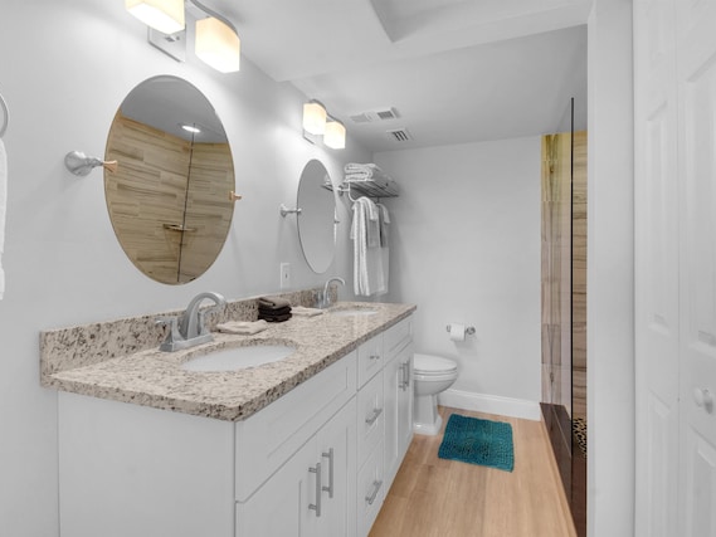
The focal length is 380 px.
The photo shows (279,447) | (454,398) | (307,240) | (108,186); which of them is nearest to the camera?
(279,447)

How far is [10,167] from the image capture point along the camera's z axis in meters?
0.90

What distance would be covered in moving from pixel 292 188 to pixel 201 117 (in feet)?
2.31

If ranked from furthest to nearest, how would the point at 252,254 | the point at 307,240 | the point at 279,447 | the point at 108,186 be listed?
the point at 307,240 > the point at 252,254 > the point at 108,186 > the point at 279,447

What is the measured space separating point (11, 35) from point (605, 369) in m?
1.98

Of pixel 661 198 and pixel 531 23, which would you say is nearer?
pixel 661 198

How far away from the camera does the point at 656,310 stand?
111cm

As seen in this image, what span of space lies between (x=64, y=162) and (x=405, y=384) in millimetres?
1814

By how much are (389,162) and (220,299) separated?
2453 mm

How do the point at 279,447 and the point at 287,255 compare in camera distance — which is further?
the point at 287,255

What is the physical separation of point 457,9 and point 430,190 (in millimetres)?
1746

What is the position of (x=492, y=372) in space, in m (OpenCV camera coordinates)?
(1.08, 0.84, 3.03)

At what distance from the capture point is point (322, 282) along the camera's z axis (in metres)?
2.43

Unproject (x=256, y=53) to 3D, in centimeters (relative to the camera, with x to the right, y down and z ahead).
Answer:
(-46, -97, 168)

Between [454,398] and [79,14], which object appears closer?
[79,14]

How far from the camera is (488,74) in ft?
6.60

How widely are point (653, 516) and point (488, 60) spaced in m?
1.93

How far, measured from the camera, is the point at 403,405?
2.10 meters

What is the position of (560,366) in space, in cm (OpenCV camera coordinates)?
(116, 56, 215)

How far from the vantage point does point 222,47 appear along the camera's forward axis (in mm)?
1331

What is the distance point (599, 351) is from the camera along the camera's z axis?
133cm

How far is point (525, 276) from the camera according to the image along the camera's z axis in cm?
294

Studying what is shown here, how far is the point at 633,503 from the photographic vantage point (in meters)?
1.29
